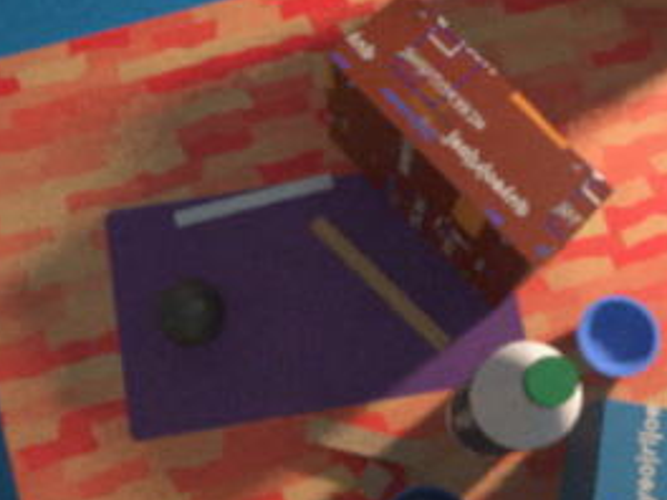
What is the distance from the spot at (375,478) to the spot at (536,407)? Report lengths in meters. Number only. 0.15
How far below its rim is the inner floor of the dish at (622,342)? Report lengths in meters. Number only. 0.02
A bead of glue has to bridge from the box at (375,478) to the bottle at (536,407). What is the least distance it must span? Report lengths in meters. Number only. 0.06
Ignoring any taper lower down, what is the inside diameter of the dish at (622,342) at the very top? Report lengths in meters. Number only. 0.06
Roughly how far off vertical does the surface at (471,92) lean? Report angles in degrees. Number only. 90
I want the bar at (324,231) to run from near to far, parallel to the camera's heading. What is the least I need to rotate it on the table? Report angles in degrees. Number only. 42
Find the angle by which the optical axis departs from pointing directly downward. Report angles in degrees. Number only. 17
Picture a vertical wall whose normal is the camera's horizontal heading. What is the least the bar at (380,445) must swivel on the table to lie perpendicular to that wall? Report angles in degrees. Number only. 73
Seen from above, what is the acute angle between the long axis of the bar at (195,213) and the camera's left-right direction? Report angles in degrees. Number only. 15
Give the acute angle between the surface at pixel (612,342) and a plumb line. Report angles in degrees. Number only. 90
